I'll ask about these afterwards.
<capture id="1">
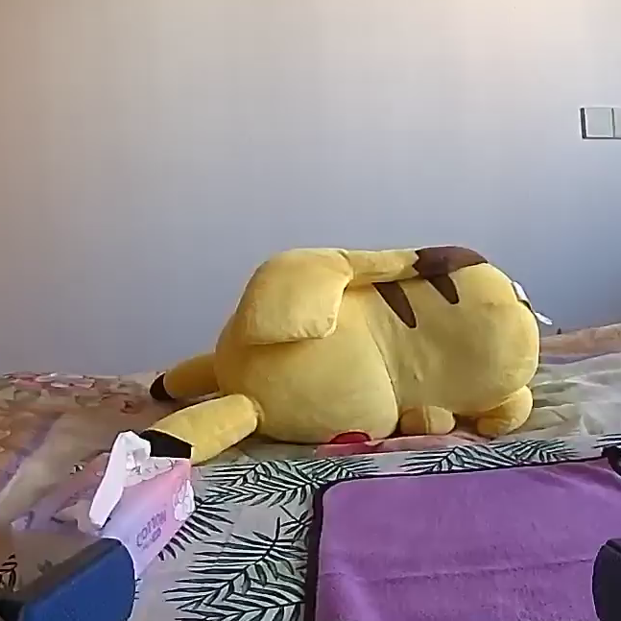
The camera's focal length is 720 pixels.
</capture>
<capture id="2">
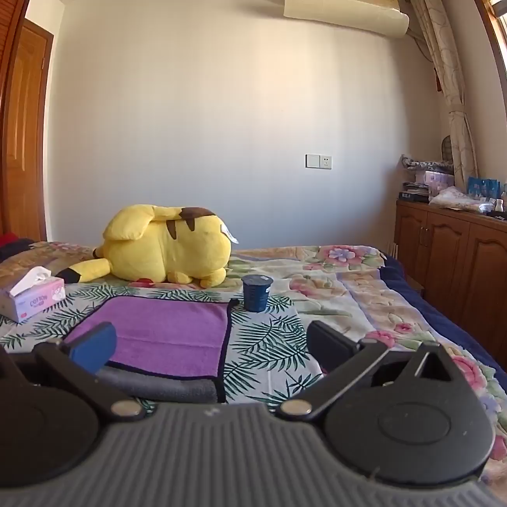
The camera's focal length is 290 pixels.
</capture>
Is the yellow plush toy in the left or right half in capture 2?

left

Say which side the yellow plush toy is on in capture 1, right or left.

right

